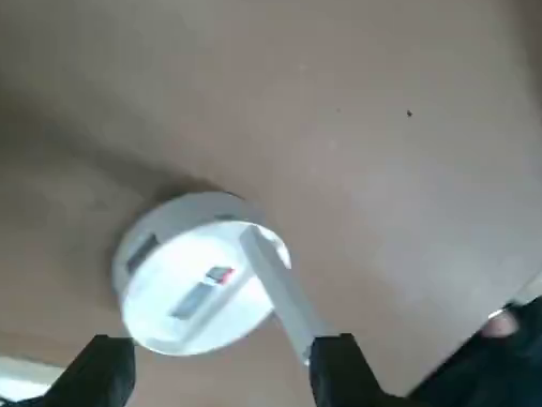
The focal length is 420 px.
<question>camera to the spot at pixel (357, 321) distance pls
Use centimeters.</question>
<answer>45.3 centimeters</answer>
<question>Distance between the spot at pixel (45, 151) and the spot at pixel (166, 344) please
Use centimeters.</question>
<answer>15.2 centimeters</answer>
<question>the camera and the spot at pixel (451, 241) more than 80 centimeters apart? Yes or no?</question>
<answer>no</answer>
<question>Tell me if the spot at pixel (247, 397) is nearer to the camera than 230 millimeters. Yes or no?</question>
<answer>no</answer>
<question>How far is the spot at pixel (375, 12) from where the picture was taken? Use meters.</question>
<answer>0.264 meters</answer>
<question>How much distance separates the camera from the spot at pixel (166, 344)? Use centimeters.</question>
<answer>28.5 centimeters</answer>
